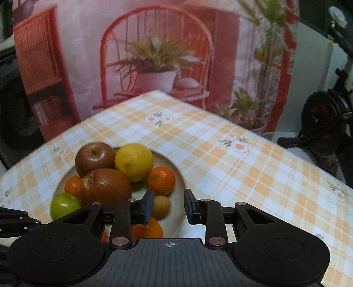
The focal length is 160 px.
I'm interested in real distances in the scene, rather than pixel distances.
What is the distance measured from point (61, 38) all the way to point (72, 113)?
30.0cm

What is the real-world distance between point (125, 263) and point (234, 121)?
2.689ft

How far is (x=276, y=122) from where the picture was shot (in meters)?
0.822

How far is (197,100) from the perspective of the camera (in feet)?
2.151

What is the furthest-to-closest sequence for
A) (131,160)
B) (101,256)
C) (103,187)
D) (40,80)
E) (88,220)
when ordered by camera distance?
1. (40,80)
2. (131,160)
3. (103,187)
4. (88,220)
5. (101,256)

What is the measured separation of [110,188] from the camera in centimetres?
17.6

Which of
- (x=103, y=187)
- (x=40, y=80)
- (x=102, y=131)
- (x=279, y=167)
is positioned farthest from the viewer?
(x=40, y=80)

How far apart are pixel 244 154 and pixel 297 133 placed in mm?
1367

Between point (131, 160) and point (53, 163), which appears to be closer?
point (131, 160)

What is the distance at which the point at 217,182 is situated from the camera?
0.251 meters

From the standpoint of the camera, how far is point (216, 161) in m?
0.286

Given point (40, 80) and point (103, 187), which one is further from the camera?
point (40, 80)

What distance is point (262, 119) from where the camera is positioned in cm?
78.2

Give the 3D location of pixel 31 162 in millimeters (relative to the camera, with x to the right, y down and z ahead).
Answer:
(-327, 20, 288)

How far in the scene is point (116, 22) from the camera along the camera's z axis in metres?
0.387

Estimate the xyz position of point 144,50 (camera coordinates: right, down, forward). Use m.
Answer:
(-0.083, -0.356, 0.479)

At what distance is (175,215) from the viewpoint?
0.646 feet

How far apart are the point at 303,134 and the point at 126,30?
4.631 feet

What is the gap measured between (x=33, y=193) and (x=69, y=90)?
423 millimetres

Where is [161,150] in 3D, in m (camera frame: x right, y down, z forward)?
(-0.015, -0.008, 0.312)

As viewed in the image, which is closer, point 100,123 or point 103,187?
point 103,187

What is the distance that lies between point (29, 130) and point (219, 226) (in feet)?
3.911

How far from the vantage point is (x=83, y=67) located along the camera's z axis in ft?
1.509
